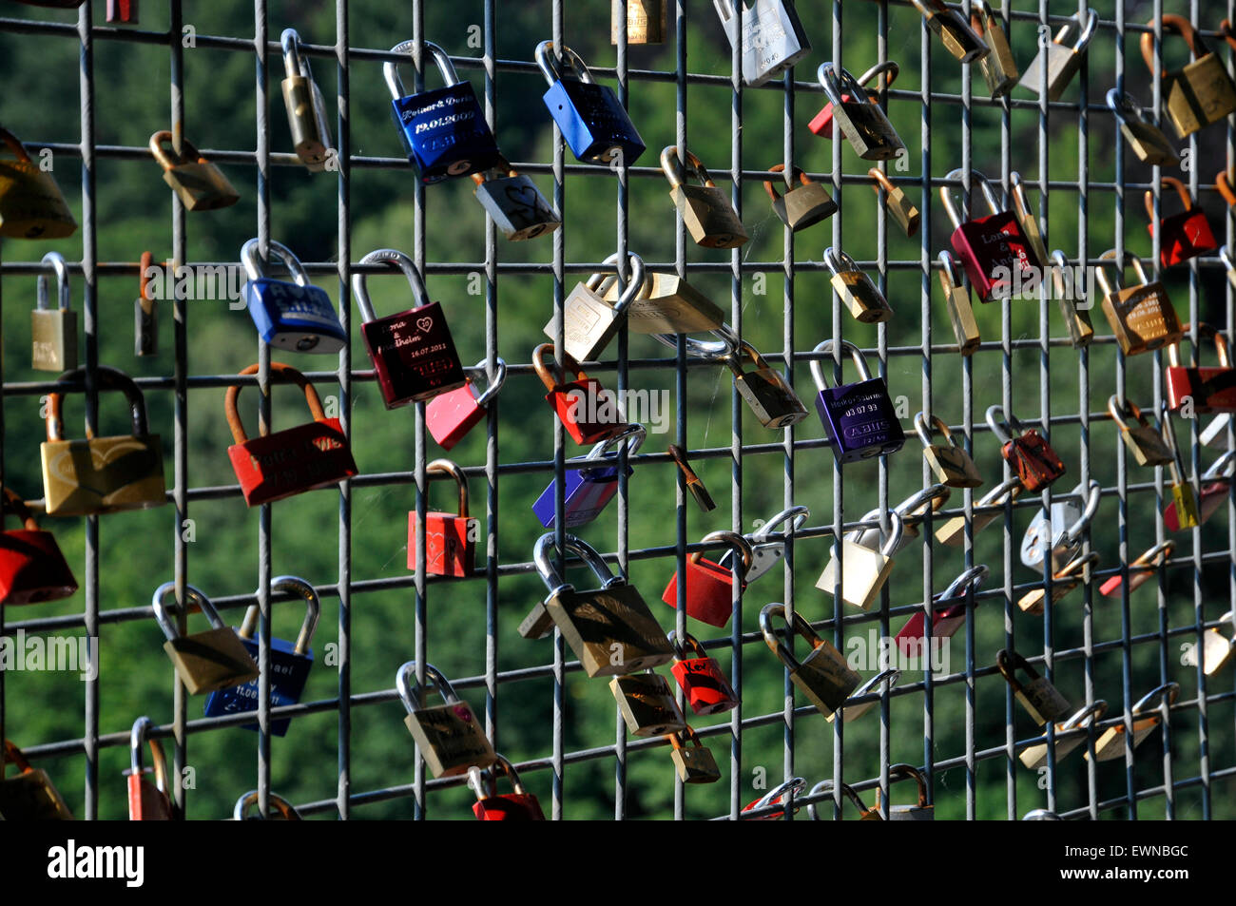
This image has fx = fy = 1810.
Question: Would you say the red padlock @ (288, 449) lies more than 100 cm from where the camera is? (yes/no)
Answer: no

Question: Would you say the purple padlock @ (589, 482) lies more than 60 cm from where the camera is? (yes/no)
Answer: yes

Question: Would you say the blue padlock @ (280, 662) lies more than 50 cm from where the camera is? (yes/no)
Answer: yes

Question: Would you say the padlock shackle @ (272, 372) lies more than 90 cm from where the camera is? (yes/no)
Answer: no

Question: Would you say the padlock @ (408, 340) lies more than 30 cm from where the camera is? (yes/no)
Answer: yes

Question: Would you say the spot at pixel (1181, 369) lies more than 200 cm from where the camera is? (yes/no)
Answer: no

